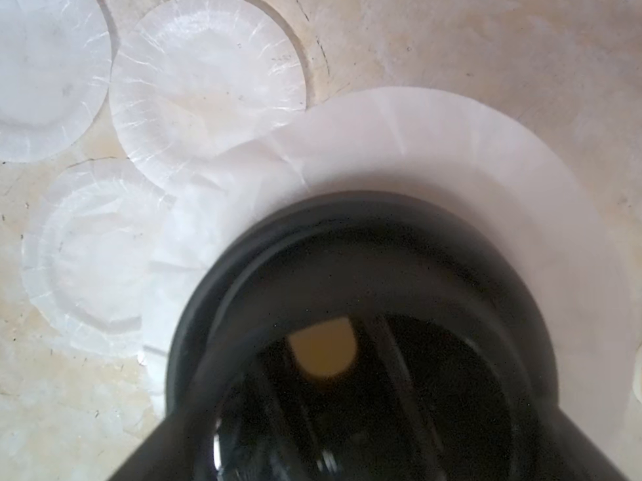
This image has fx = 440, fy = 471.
The distance from the camera to the spot at pixel 445,78 is 266 mm.
The spot at pixel 52,163 sits 288 mm from the camera.
The photo places the spot at pixel 413,119 at a depth of 104 mm.
With the spot at pixel 180,470 set to zero depth, the spot at pixel 95,360 sits at 217 mm.
As the crow flies, the spot at pixel 52,163 to the spot at pixel 95,360 is 121 mm.
In camera coordinates, the spot at pixel 90,407 has a depth of 310 mm.
Between the spot at pixel 90,407 and the spot at pixel 413,119, the distance is 295 mm.
